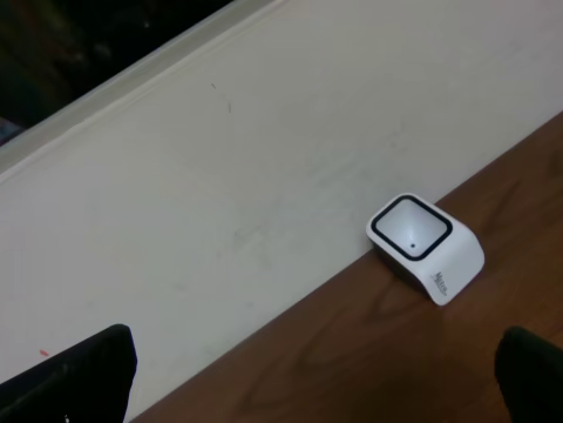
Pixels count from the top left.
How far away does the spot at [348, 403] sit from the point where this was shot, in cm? Depth: 41.3 cm.
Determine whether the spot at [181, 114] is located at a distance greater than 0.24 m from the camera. yes
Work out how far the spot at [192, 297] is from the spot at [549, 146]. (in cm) Approximately 56.8 cm.
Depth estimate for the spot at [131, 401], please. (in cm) That's 55.2 cm.
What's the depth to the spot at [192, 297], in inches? Roughly 20.4 in from the viewpoint.
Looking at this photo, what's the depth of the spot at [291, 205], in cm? Its depth is about 50.8 cm.
